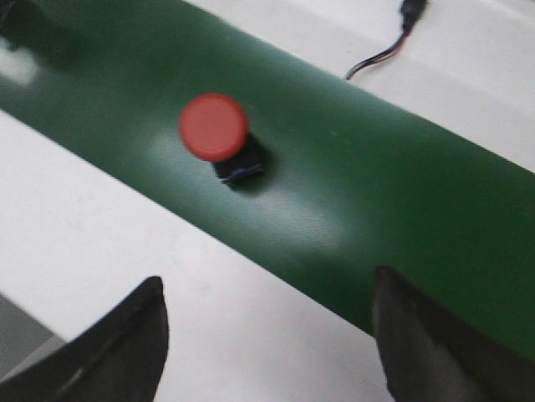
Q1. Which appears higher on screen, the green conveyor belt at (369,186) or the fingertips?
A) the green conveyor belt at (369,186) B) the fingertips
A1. A

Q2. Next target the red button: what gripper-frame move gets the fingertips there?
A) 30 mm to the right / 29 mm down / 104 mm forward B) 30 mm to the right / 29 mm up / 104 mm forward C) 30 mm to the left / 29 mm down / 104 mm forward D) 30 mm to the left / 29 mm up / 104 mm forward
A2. D

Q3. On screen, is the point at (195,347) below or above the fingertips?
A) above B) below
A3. B

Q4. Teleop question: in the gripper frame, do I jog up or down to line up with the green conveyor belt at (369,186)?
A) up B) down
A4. B

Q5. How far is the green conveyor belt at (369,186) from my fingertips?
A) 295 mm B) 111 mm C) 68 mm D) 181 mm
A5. D

